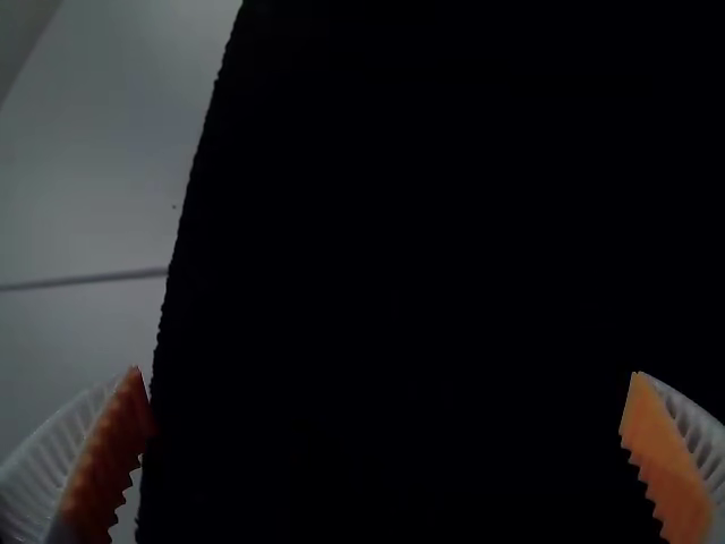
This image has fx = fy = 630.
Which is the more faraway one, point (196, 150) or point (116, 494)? point (196, 150)
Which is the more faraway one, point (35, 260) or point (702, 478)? point (35, 260)
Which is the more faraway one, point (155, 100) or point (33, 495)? point (155, 100)
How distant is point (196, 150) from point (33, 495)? 292 millimetres
